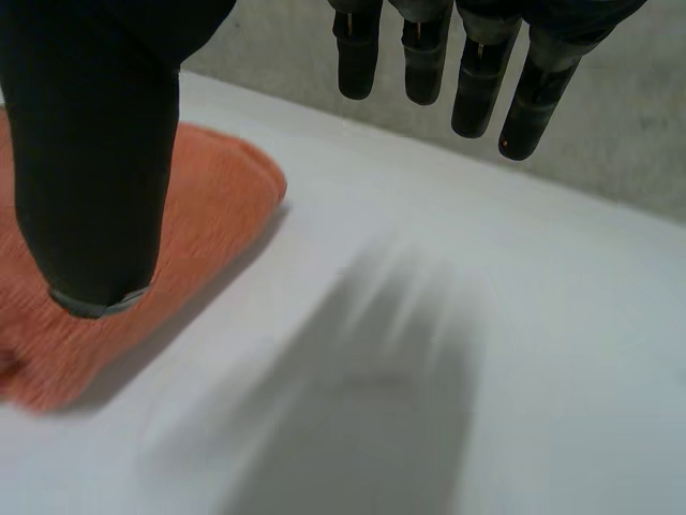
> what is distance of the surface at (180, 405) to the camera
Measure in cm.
approx. 17.2 centimeters
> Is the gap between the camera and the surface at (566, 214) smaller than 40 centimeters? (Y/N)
N
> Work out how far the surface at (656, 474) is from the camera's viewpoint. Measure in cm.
approx. 18.8 centimeters
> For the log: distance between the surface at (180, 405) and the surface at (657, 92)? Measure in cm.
approx. 62.8 centimeters
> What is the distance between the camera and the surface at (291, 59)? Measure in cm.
approx. 67.8 centimeters
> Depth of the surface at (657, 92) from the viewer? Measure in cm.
approx. 51.5 centimeters
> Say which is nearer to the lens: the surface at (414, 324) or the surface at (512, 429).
the surface at (512, 429)
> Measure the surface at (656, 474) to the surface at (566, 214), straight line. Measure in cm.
approx. 35.3 centimeters
